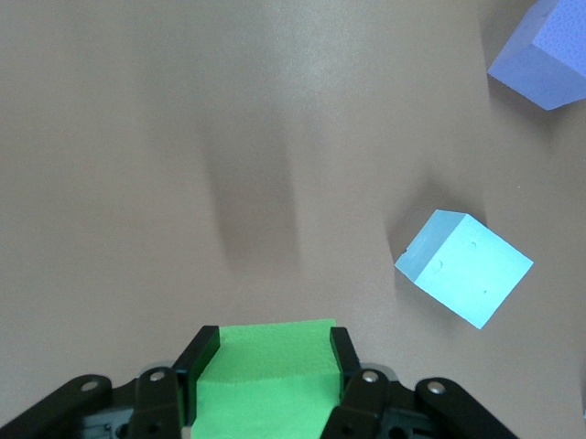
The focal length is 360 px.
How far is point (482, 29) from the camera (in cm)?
29.0
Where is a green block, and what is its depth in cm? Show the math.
Location: (266, 367)
Endpoints: (197, 379), (342, 379)
Apparent span = 342 - 197 = 145 px
Real span ≈ 5.3 cm
Distance = focal length × real span / apparent span = 360 × 5.3 / 145 = 13.2 cm
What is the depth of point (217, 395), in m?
0.127
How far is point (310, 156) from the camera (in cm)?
30.5
